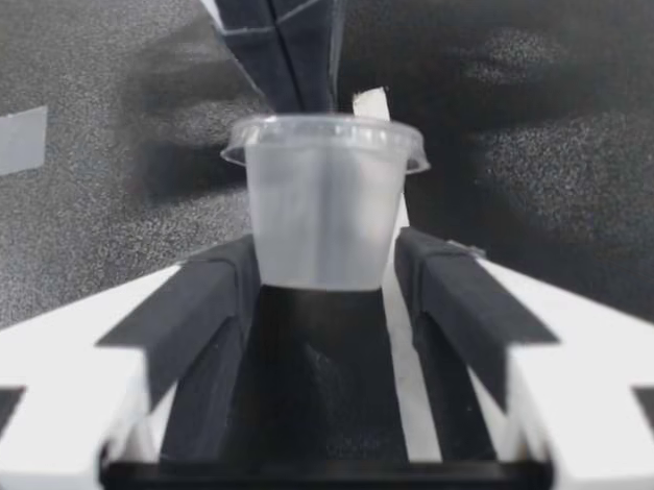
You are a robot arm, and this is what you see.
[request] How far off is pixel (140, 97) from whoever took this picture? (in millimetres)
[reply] Around 187 millimetres.
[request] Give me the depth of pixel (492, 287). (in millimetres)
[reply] Around 89 millimetres.
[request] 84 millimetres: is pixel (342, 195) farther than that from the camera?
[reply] Yes.
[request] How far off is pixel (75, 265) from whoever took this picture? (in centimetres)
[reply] Around 17.1 centimetres.
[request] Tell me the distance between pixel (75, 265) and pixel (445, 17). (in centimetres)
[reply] Around 11.6 centimetres.
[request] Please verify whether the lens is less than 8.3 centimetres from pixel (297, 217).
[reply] No.
